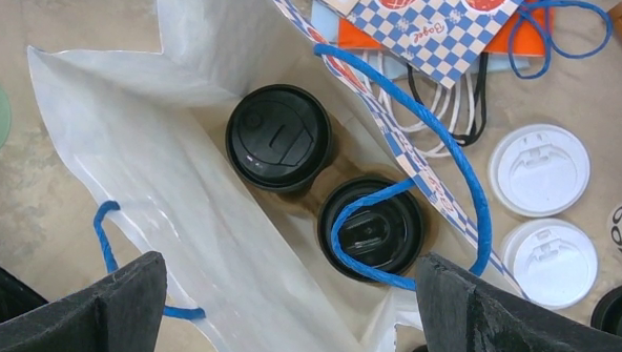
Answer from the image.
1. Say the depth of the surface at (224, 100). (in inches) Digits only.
14.8
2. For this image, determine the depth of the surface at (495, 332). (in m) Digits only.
0.089
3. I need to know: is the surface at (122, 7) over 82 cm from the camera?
nope
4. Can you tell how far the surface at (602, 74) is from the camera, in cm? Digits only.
47.0
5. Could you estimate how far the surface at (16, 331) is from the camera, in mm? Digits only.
79
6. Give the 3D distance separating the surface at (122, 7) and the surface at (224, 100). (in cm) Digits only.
24.8
